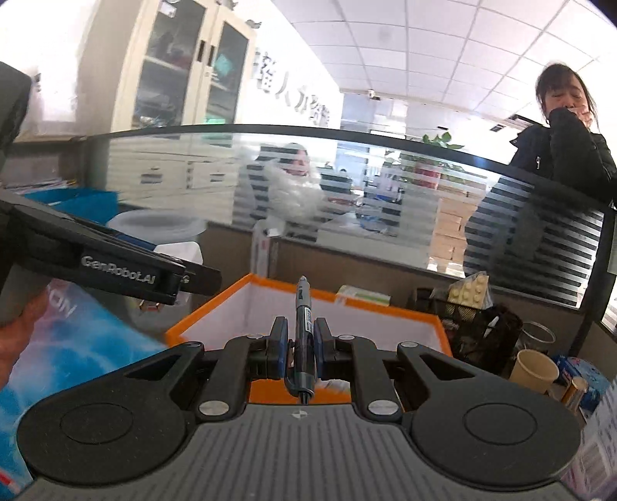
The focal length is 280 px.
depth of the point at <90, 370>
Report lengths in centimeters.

I'd say 29.6 cm.

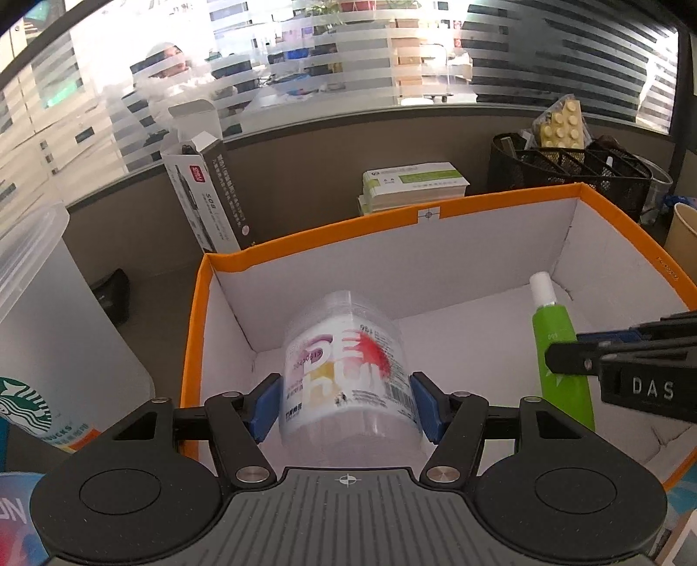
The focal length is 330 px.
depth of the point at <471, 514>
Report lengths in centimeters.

I'd say 4.7 cm.

